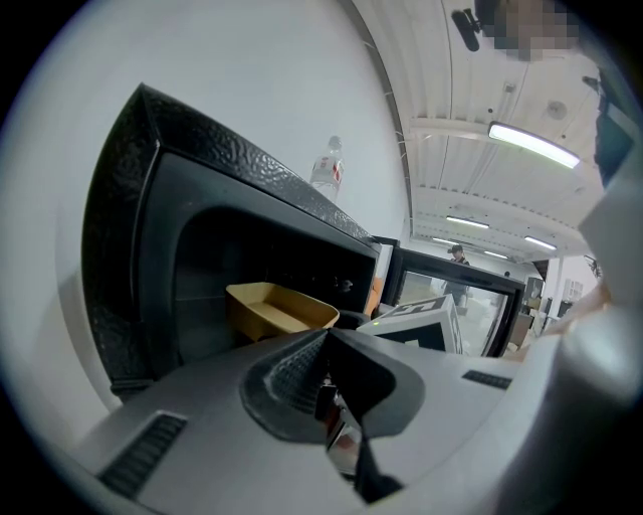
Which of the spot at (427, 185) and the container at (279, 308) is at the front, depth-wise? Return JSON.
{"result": "container at (279, 308)"}
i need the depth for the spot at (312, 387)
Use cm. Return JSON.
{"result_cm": 7.8}
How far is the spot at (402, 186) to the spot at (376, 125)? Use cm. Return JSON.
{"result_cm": 176.7}
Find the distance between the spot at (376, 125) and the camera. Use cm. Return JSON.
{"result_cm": 103.6}
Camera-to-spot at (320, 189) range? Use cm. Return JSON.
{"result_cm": 29.6}
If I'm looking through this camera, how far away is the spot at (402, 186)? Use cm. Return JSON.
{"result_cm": 248.2}
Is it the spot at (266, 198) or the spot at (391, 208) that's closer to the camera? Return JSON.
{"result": "spot at (266, 198)"}
